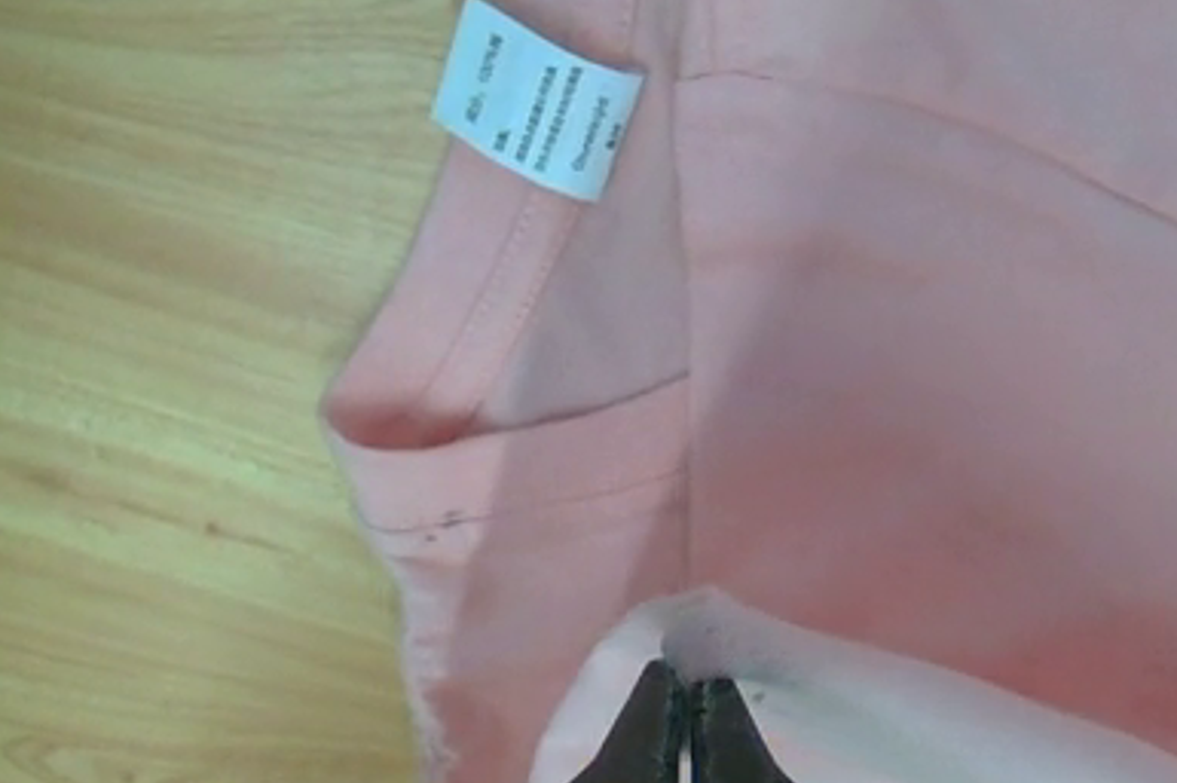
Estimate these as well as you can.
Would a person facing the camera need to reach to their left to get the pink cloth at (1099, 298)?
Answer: Yes
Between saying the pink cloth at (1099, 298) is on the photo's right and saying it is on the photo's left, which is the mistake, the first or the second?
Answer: The second
